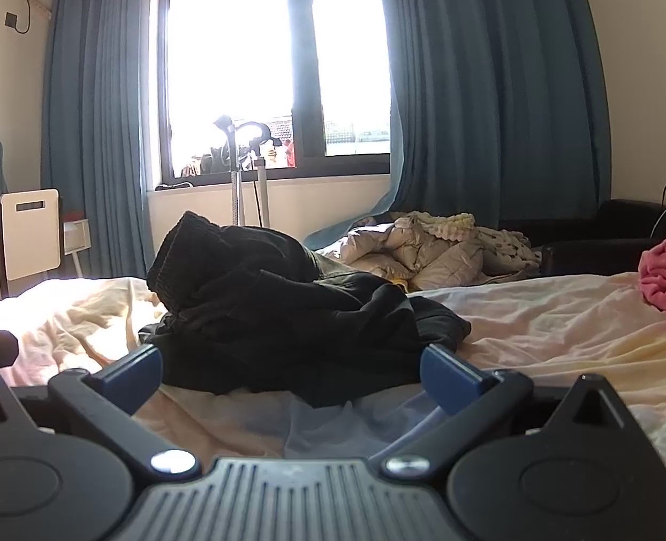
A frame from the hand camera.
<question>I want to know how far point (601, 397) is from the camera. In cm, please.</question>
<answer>7 centimeters</answer>
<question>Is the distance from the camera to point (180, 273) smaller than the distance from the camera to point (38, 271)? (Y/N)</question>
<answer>Y</answer>
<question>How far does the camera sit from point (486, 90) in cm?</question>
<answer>161 centimeters</answer>
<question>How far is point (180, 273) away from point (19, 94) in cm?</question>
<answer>210 centimeters</answer>
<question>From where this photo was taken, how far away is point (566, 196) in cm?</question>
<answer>173 centimeters</answer>
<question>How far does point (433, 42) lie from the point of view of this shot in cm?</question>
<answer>158 centimeters</answer>
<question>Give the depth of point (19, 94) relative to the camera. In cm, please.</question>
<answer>153 centimeters</answer>
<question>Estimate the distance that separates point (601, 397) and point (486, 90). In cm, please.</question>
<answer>188 centimeters</answer>
